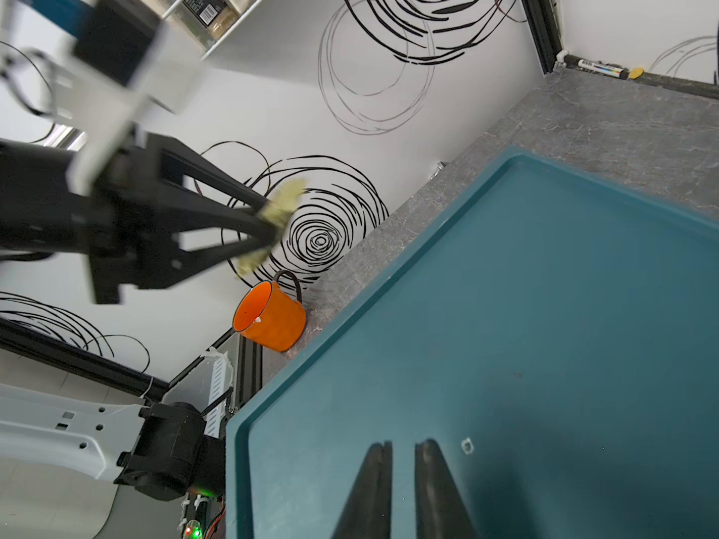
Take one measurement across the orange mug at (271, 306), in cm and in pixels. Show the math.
True span ≈ 11.1 cm
Edge pixels: (246, 293), (305, 323)
Apparent span = sqrt((305 - 246)^2 + (323 - 293)^2) = 66 px
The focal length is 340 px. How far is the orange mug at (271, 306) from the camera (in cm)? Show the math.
Depth = focal length * true span / apparent span = 340 * 11.1 / 66 = 57.2 cm
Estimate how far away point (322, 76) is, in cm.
53.9
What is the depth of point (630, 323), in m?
0.112
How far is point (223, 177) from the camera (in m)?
0.244
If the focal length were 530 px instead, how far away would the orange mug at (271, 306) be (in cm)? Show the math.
Depth = focal length * true span / apparent span = 530 * 11.1 / 66 = 89.1 cm
